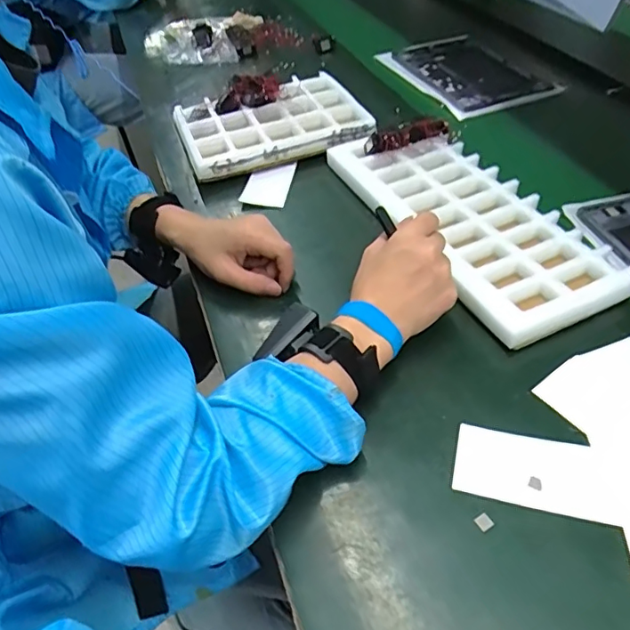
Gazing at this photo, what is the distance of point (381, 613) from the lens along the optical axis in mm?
345

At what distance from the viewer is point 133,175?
61.6cm

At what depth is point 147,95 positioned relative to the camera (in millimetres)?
967

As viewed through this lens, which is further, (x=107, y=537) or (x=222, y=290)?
(x=222, y=290)

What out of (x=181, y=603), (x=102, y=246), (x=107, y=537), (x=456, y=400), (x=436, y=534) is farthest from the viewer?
(x=181, y=603)

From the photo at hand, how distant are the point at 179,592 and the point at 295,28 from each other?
3.256 feet

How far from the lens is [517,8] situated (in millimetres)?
1870

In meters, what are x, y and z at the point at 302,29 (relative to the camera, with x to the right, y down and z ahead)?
(-0.024, -0.569, 1.071)

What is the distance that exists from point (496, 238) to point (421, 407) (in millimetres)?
216

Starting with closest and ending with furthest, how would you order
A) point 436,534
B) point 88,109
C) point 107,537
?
1. point 107,537
2. point 436,534
3. point 88,109

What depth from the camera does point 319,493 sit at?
0.397 meters

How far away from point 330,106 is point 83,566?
672mm

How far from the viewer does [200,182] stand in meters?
0.701

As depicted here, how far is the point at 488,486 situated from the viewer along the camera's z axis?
1.312ft

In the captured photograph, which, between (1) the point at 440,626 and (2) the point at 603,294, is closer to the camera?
(1) the point at 440,626

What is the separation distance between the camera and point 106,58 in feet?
4.737

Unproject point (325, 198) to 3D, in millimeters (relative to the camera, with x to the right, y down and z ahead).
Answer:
(13, -145, 669)

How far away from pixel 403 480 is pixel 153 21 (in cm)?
134.2

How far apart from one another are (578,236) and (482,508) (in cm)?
31.4

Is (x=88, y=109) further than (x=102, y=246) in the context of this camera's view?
Yes

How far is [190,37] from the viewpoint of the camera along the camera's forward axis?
1.047 meters

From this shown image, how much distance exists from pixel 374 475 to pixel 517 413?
13.5 cm

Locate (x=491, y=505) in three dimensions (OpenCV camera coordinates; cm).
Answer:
(12.9, 13.9, 39.1)
